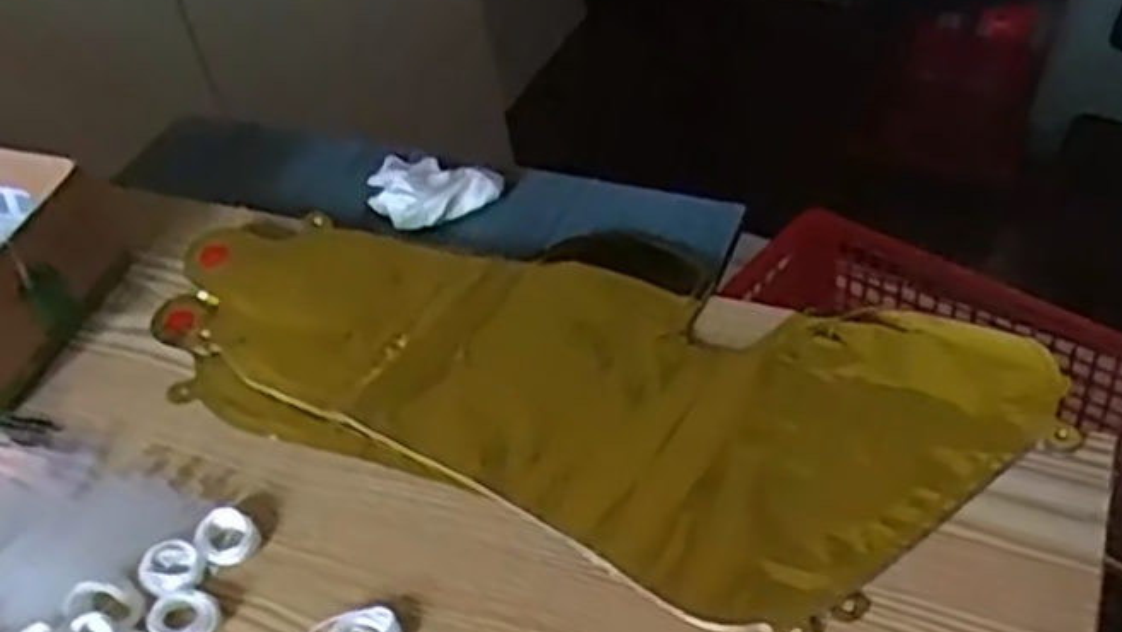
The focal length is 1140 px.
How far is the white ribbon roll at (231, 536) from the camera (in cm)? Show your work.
Edge pixels: (205, 560), (251, 518)
Real span: about 2.7 cm
Apparent span = sqrt((251 - 205)^2 + (560 - 518)^2) = 62 px
Distance from the camera = focal length * real span / apparent span = 1140 * 2.7 / 62 = 49.6 cm
